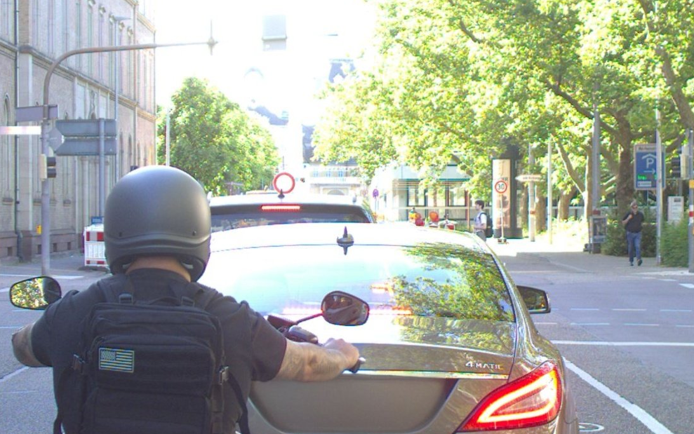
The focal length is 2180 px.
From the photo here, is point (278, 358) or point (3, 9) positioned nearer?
point (278, 358)

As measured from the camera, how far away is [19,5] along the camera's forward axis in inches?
2286

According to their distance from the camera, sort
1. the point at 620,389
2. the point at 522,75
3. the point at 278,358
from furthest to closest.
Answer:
the point at 522,75 → the point at 620,389 → the point at 278,358

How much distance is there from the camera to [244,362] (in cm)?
502

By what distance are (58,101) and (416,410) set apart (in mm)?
55783

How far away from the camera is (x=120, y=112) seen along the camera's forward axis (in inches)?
3063

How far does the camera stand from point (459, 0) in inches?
2945

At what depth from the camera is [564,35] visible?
69843 millimetres

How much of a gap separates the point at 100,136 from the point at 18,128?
24.8 ft

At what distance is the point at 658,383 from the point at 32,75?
141 feet

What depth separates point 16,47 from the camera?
188 feet

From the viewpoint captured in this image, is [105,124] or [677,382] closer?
[677,382]

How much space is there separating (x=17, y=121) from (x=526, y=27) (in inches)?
778

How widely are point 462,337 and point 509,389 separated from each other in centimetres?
30

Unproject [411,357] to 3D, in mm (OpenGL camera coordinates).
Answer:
(234, -508, -7936)

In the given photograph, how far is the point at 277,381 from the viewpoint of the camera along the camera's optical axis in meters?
5.11

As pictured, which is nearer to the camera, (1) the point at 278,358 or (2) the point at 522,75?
(1) the point at 278,358

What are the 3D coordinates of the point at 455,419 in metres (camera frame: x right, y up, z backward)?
(0.39, -0.73, -7.88)

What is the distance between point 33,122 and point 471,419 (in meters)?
53.4

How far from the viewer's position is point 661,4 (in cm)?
5507

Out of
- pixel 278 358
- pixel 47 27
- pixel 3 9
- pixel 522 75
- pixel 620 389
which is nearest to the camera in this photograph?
pixel 278 358

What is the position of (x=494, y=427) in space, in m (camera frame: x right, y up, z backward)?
(0.54, -0.77, -7.98)

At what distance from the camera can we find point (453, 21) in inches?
2973
